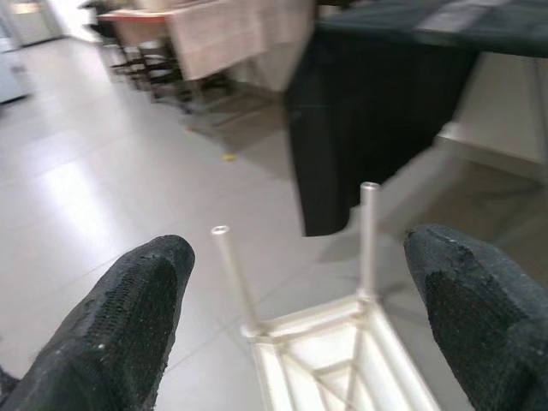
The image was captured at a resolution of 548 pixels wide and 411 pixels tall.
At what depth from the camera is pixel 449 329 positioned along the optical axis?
0.262ft

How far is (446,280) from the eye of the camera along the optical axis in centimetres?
8.0

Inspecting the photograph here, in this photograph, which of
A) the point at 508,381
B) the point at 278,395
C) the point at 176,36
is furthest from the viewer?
the point at 176,36

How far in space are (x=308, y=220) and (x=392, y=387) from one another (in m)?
0.448

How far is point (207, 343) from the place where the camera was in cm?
95.9

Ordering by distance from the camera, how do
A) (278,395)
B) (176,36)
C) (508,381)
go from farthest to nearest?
(176,36)
(278,395)
(508,381)

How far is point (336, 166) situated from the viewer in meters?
0.869

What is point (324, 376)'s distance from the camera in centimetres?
82.3

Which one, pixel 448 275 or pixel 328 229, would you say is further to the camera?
pixel 328 229

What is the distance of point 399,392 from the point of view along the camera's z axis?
772 millimetres

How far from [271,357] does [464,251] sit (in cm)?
87.9

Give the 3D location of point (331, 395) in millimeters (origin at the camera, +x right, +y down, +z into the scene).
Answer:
(117, 420, 789)

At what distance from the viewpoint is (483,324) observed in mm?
69

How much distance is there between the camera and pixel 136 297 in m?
0.069

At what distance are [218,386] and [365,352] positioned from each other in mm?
370

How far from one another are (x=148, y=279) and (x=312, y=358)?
87.0 centimetres

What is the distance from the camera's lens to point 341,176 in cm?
89.2

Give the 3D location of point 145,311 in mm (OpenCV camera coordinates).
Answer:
(-27, 21, 71)

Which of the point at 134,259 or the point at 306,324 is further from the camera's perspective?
the point at 306,324

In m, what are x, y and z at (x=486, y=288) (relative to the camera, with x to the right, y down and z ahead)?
(0.040, 0.015, 0.068)

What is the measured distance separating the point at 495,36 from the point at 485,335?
51.5cm

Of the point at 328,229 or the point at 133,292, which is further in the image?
the point at 328,229
